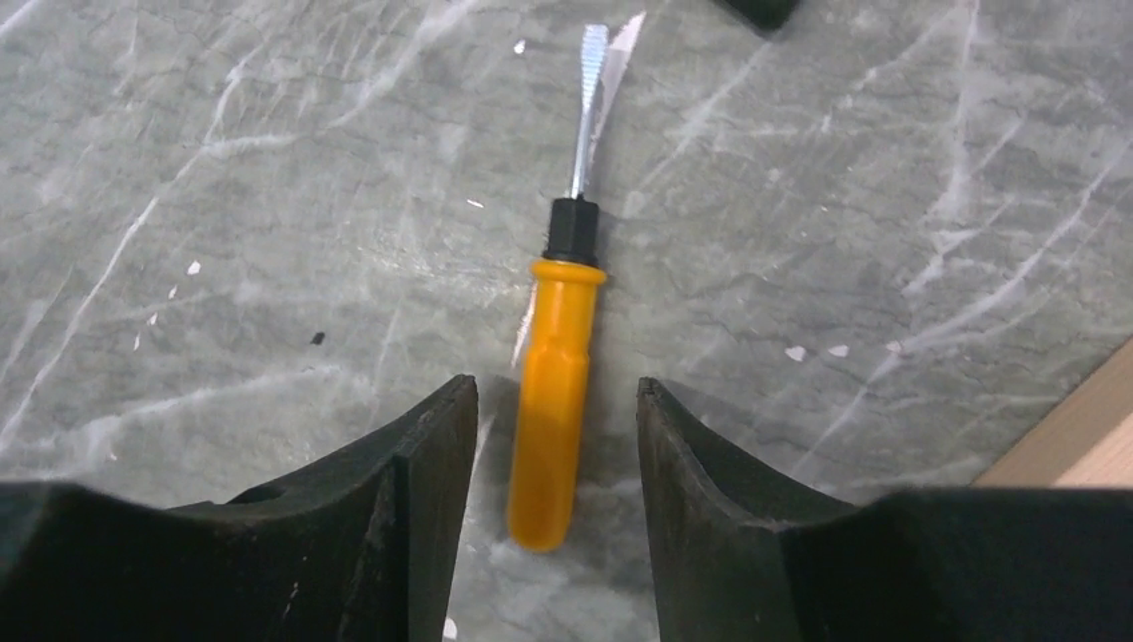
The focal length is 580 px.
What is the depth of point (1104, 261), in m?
0.14
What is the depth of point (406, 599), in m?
0.09
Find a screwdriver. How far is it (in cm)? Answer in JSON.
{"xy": [568, 274], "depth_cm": 14.0}
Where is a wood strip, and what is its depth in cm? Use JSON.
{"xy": [1076, 448], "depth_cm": 12.5}
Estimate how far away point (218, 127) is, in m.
0.17
